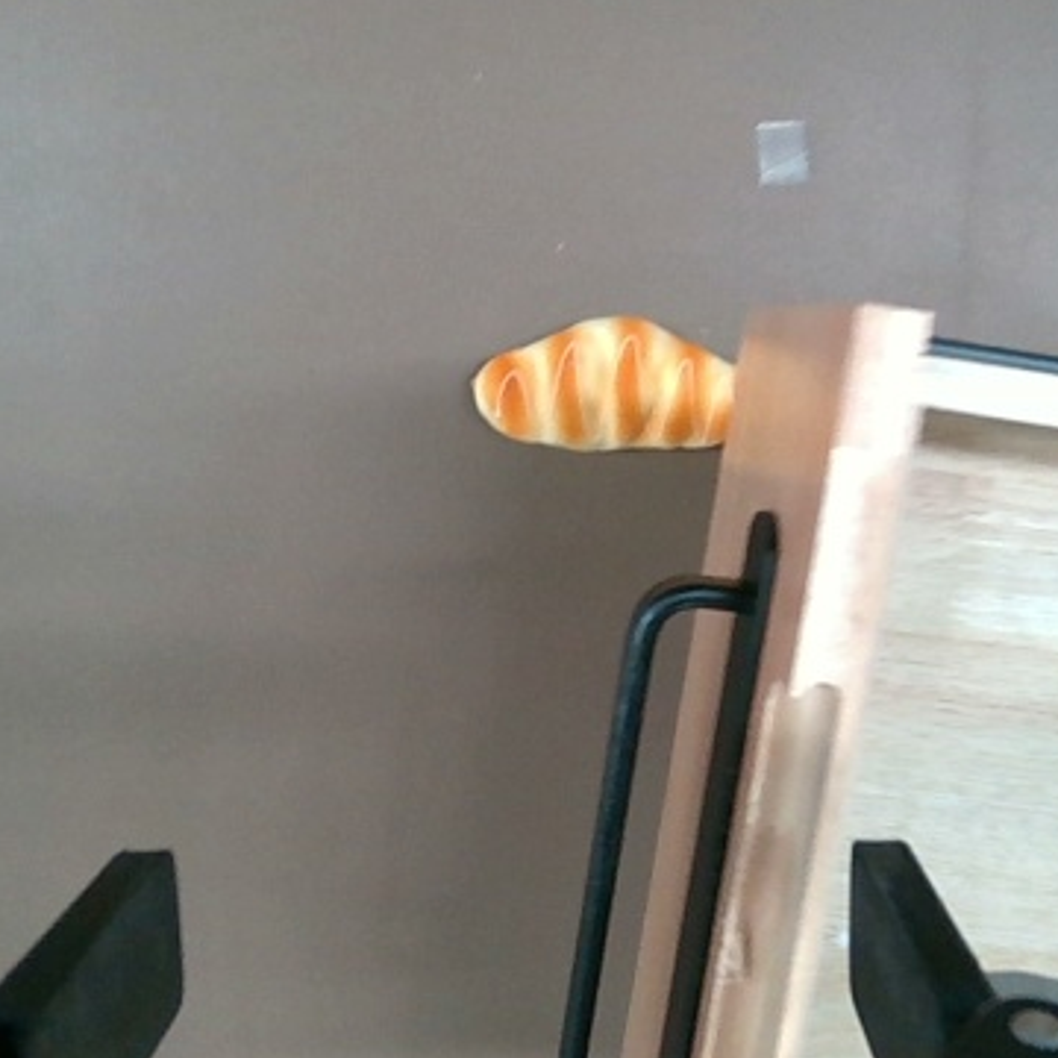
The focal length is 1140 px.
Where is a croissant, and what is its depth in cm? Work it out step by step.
Pixel: (603, 383)
Edges: (602, 318), (602, 451)
Size in pixels = 451 - 318 = 133 px
True size ≈ 6.2 cm
Depth = focal length * true size / size in pixels = 1140 * 6.2 / 133 = 53.1 cm
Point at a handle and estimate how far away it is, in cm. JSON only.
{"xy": [609, 827], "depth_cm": 31.2}
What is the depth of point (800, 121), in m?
0.556
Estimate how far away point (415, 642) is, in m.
0.569
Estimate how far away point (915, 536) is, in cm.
36.2
